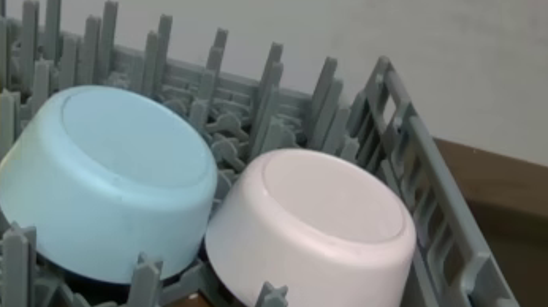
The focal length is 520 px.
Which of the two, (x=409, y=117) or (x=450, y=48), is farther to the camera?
(x=450, y=48)

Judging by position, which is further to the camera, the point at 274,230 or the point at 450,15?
the point at 450,15

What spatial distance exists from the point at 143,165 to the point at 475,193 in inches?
16.09

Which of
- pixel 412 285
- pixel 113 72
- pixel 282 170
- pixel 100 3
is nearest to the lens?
pixel 282 170

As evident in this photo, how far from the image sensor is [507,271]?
434 mm

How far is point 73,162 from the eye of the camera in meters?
0.224

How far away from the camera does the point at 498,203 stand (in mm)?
542

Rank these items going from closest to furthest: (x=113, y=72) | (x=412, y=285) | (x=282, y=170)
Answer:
(x=282, y=170)
(x=412, y=285)
(x=113, y=72)

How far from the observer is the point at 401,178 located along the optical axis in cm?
38.7

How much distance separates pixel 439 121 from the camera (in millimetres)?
638

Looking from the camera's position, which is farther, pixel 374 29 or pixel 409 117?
pixel 374 29

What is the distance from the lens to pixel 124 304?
27.6 centimetres

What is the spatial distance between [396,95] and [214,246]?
0.241 metres

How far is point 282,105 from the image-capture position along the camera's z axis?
55.8cm

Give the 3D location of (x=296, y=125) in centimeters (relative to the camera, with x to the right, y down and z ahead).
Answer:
(2.2, -2.8, 53.0)

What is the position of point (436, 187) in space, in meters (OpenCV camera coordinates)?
(0.100, 0.021, 0.328)

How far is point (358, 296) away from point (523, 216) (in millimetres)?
318

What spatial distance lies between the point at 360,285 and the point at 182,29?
41.8cm

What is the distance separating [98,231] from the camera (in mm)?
227

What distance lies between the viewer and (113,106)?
272 mm

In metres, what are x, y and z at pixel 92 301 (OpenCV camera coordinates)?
(-0.102, 0.083, 0.278)

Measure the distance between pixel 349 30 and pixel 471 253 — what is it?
36.8 centimetres
